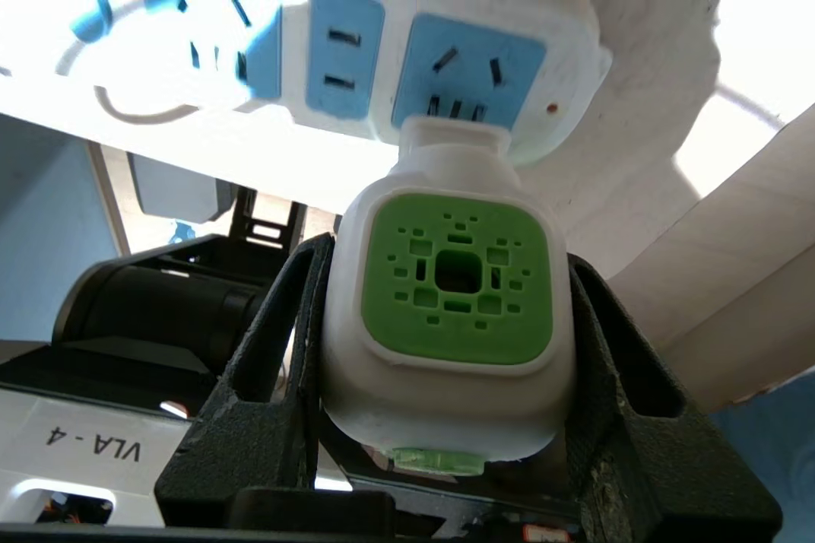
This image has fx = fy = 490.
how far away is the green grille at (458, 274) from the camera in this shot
Around 4.3 inches
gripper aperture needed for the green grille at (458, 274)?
Around 1.6 inches
